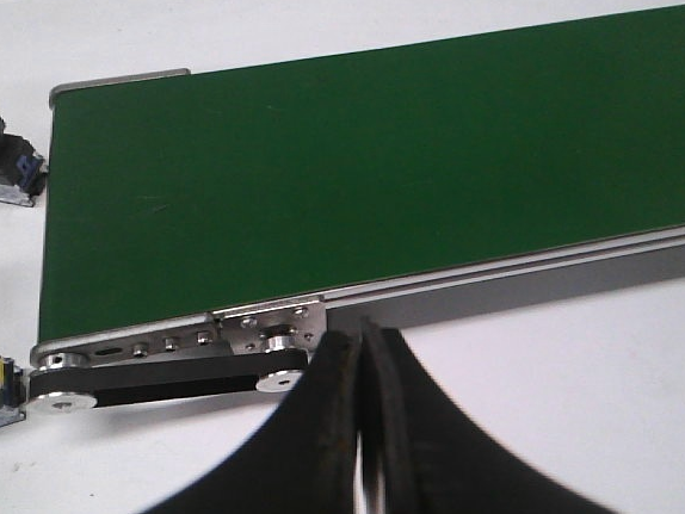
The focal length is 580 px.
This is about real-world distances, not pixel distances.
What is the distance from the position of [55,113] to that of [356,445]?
0.999 feet

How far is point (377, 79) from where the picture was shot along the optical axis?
33.6 cm

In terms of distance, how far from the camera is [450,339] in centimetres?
33.9

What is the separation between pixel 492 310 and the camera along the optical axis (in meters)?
0.34

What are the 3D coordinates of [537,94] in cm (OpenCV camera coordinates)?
(11.1, -9.3, 33.0)

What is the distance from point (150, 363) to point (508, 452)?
225 millimetres

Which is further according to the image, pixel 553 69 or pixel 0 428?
pixel 553 69

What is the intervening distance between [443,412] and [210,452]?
25.5cm

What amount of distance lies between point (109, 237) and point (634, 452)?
289mm

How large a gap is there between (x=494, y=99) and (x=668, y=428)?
0.661 ft

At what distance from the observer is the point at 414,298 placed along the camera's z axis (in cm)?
30.7

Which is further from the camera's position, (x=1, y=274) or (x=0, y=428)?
(x=1, y=274)

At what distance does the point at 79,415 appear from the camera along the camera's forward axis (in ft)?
1.05

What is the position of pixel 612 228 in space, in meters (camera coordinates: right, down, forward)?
(0.134, -0.014, 0.289)

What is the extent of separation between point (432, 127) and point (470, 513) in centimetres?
27.9

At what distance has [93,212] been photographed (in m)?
0.30

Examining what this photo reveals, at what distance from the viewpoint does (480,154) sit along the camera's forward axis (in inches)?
12.24

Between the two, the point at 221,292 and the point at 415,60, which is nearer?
the point at 221,292

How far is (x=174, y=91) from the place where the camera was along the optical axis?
0.33 m

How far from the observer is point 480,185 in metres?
0.30

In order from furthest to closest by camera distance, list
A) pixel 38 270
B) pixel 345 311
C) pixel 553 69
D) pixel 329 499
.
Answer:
pixel 38 270, pixel 553 69, pixel 345 311, pixel 329 499

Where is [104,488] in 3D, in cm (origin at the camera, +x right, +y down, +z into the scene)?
(-11.9, 11.6, 30.4)

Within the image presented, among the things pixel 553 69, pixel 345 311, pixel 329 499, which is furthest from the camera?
pixel 553 69
